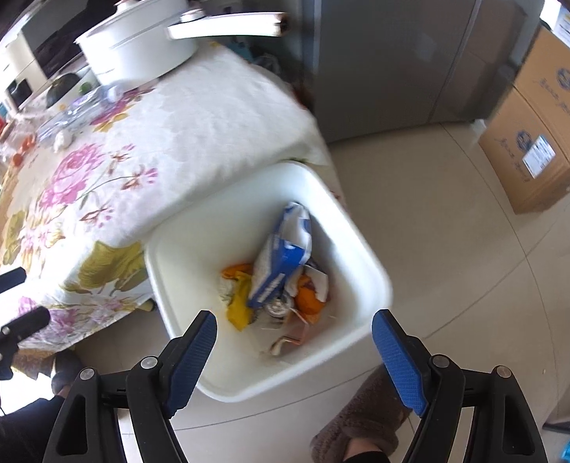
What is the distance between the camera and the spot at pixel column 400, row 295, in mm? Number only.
462

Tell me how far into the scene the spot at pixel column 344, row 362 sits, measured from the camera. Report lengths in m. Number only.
0.417

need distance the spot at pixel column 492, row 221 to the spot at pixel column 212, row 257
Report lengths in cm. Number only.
75.0

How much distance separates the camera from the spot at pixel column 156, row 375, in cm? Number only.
6.2

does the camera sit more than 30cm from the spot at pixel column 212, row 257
Yep.

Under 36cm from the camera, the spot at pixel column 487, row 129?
Nope.

